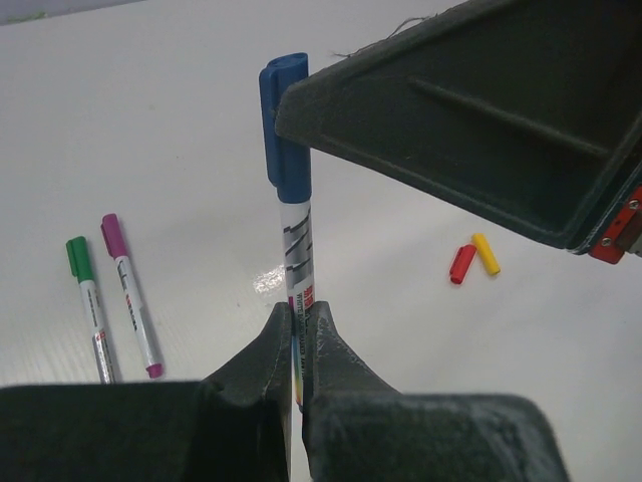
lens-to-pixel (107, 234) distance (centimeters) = 31.6
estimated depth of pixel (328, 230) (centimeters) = 36.3
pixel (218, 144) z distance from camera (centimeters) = 39.0
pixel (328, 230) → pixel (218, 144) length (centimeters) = 14.3
